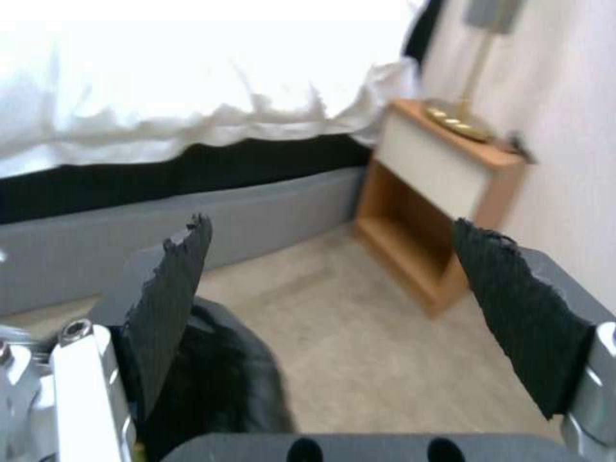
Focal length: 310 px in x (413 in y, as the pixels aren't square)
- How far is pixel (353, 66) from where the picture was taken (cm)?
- Approximately 83.1 cm.
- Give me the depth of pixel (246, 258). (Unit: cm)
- It's about 99.6 cm away.
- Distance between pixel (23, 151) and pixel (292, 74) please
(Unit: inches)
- Looks like 22.2 in.
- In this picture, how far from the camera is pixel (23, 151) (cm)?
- Depth: 53.7 cm.
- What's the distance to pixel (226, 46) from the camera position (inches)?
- Pixel (226, 46) sits about 26.6 in away.
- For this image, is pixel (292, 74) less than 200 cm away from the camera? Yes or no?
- yes
